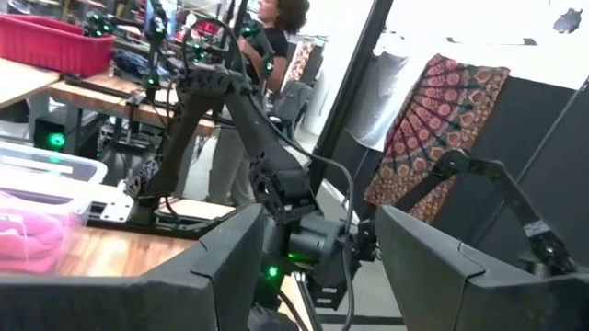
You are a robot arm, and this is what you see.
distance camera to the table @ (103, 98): 1.50 metres
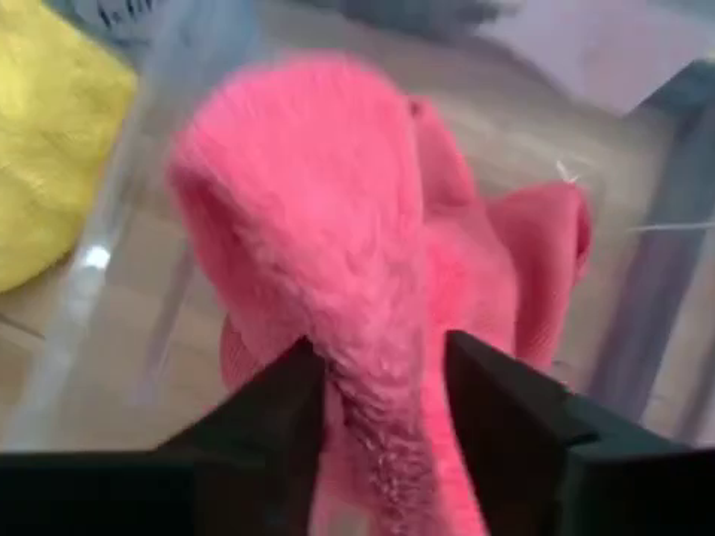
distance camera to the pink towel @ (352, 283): 0.09 metres
